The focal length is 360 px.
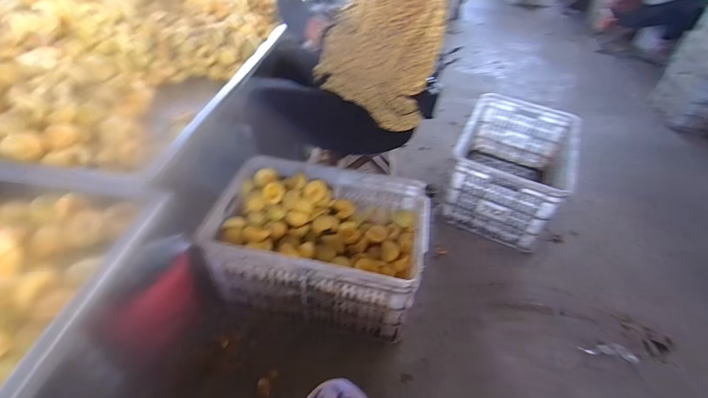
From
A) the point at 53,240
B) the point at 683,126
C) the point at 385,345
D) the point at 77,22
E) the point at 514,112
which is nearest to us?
the point at 53,240

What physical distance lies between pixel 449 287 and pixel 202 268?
868mm

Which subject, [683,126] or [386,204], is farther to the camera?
[683,126]

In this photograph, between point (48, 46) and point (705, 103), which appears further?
point (705, 103)

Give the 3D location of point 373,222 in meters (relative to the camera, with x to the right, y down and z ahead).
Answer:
(0.058, 0.073, 1.100)

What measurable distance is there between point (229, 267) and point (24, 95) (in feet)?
1.863

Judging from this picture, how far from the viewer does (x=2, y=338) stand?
1.557ft

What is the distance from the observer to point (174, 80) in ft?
3.377

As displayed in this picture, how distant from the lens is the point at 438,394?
0.838 meters

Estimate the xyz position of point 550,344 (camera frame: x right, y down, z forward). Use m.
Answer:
(0.551, 0.408, 1.011)

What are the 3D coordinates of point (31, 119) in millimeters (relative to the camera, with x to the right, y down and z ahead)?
(-668, -164, 746)

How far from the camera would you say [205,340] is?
91.6cm

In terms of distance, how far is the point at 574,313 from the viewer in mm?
1124

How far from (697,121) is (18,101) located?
2.898m

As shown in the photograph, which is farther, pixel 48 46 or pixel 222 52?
pixel 222 52

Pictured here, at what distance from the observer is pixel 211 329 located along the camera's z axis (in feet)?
3.027

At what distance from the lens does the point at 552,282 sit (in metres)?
1.398

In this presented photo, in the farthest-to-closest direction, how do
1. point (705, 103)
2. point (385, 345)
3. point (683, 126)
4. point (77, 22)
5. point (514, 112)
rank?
point (683, 126), point (705, 103), point (514, 112), point (77, 22), point (385, 345)

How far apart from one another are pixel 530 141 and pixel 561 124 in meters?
0.152

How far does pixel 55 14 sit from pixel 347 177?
89.2 centimetres

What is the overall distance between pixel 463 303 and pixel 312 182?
0.695 m

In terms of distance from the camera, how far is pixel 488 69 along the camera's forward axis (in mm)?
2635

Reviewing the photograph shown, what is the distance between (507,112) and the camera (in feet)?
5.013
